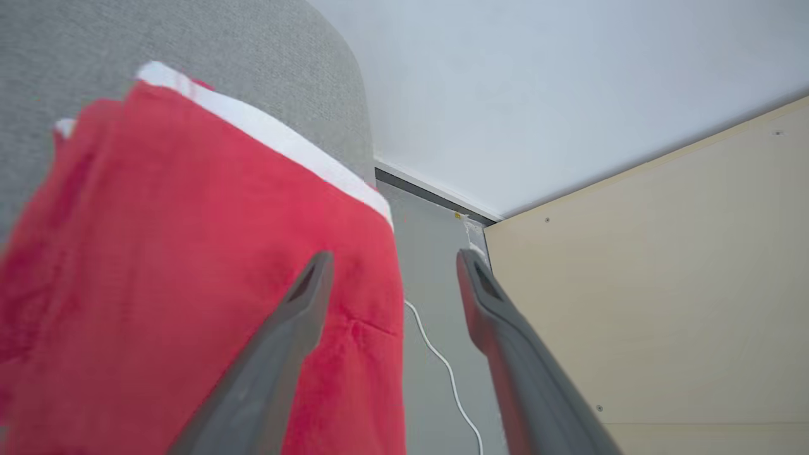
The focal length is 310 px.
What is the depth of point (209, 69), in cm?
16.8
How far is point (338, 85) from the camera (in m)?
0.26
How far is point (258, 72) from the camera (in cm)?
19.4
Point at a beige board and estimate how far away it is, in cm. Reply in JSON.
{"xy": [655, 280], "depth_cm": 69.4}
